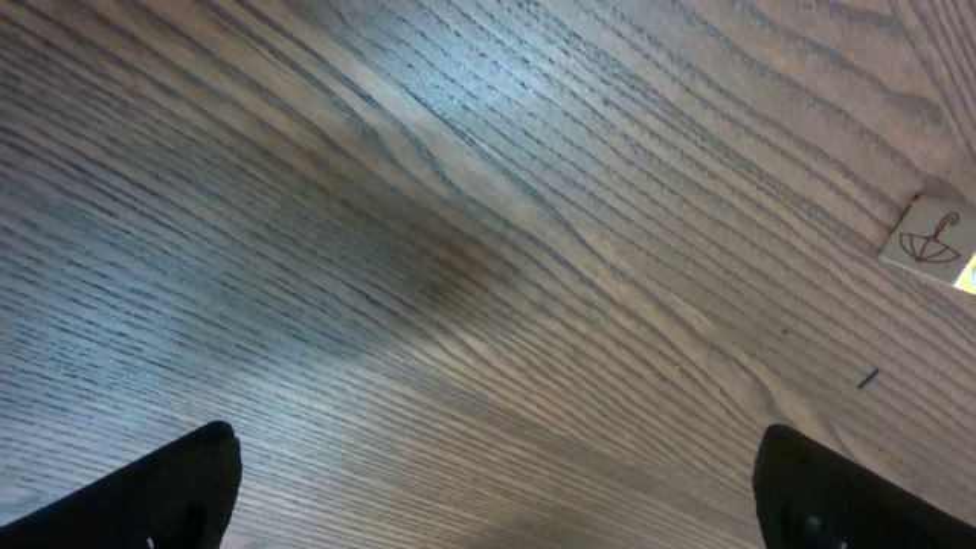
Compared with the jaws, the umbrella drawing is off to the right.
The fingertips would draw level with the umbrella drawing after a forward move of 11.7 centimetres.
